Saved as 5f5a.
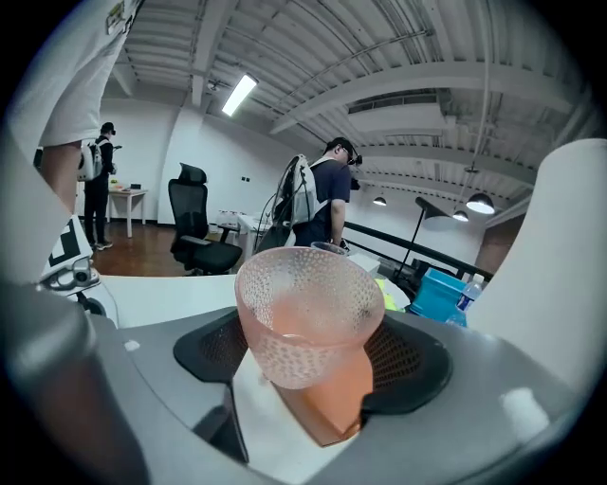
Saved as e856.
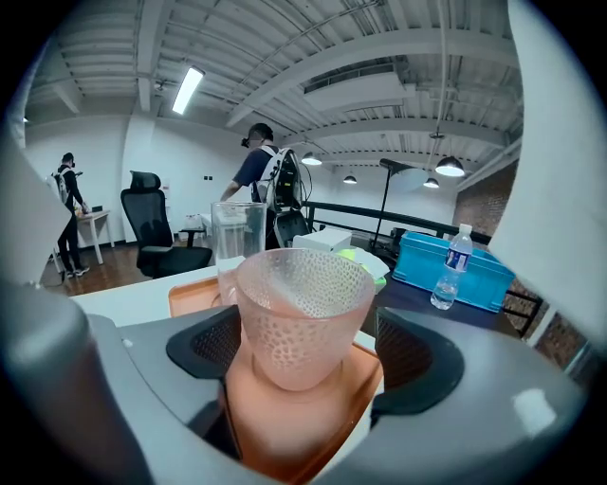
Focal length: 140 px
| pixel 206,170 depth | 9 ft |
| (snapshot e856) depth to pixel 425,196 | 13 ft |
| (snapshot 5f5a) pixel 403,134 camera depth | 6 ft |
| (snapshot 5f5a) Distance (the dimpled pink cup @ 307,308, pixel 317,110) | 10 ft |
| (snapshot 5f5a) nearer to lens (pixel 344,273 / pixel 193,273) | pixel 344,273 |
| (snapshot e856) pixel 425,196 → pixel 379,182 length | 5 ft |
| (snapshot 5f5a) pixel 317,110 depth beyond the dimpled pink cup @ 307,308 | 6 ft |
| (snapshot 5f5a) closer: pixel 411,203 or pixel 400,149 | pixel 400,149 |
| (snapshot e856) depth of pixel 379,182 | 15 ft |
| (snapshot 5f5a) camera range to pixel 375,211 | 16 ft |
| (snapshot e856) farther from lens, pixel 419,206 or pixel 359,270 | pixel 419,206 |
